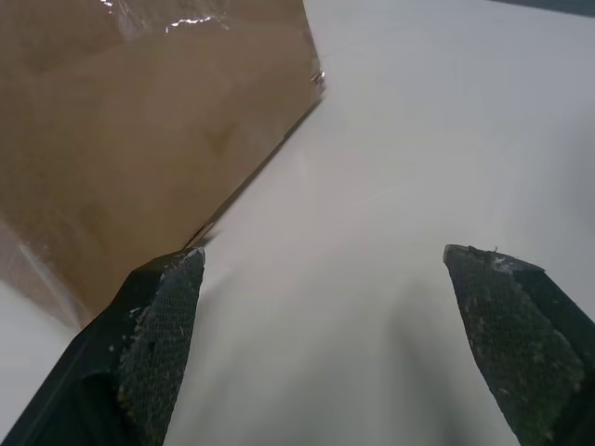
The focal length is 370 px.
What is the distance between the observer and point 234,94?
167 mm

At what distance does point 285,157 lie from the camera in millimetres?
197

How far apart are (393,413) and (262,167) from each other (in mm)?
129

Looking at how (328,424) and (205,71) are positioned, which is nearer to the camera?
(328,424)

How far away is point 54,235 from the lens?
0.305 ft

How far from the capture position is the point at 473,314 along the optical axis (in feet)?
0.283

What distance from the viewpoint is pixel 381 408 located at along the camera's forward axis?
0.108m

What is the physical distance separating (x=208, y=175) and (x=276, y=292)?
0.059 metres

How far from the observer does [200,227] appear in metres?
0.152

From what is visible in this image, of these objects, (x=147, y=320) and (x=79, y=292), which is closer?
(x=147, y=320)

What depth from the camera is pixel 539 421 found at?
0.212 feet

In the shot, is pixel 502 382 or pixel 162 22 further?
pixel 162 22

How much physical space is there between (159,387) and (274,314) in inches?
2.48

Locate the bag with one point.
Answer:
(138, 138)

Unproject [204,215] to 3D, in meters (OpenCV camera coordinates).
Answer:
(-0.039, -0.005, 0.155)

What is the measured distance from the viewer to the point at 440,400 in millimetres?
106

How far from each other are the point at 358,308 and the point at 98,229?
88 millimetres

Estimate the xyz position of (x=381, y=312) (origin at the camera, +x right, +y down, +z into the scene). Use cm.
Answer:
(2.9, 3.1, 12.9)
